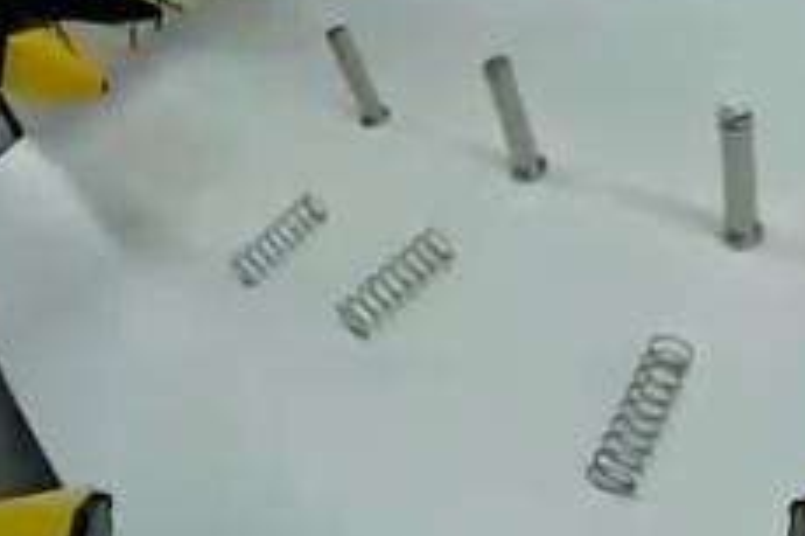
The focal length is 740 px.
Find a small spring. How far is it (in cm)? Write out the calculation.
Pixel: (425, 257)
Opposite edges: (346, 326), (443, 240)
Apparent size = sqrt((443 - 346)^2 + (326 - 240)^2) = 130 px
Actual size ≈ 5.6 cm
Depth = focal length * actual size / apparent size = 740 * 5.6 / 130 = 31.9 cm
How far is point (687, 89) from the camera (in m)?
0.343
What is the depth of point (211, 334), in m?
0.321
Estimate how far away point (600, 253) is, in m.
0.284
